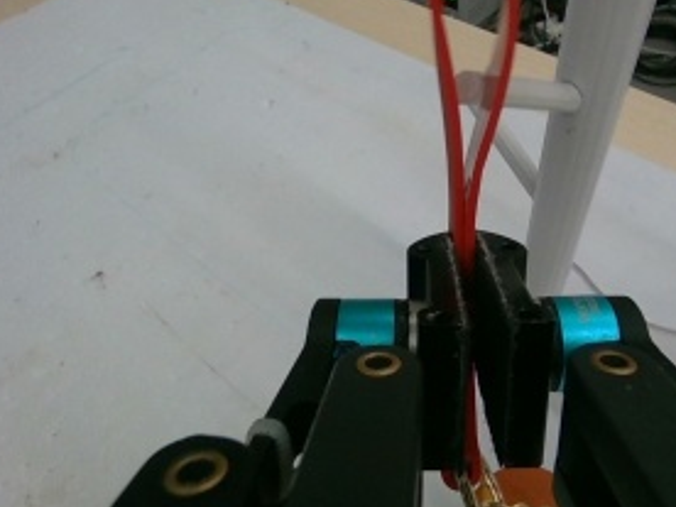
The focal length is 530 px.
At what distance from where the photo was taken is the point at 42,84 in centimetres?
42.9

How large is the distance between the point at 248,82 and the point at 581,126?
29.3cm

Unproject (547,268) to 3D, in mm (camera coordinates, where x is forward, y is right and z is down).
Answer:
(203, 83, 6)

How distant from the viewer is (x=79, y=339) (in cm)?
28.6

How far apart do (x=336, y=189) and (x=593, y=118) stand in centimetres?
18.9

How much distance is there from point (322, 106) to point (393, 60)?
0.07 meters

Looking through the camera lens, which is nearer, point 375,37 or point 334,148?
point 334,148

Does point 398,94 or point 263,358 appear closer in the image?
point 263,358

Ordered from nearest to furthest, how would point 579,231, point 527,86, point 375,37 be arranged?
point 527,86 → point 579,231 → point 375,37

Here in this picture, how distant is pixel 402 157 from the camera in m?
0.32

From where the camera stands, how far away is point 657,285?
24.2 centimetres

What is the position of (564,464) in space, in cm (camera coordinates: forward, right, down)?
(7.0, 3.1, 2.9)

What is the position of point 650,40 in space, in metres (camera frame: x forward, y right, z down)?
(1.345, 0.843, -0.580)

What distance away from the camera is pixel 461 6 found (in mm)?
1373

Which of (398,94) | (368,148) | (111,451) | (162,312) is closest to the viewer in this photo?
(111,451)

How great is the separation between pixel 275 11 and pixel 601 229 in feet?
1.02

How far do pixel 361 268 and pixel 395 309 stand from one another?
189 millimetres

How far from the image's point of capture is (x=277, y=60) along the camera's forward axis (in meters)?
0.40

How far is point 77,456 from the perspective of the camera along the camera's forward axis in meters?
0.25

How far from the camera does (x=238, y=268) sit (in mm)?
293

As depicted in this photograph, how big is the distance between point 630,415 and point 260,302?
0.23 metres

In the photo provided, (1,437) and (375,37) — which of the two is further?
(375,37)

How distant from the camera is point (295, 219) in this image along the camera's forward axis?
1.007 ft
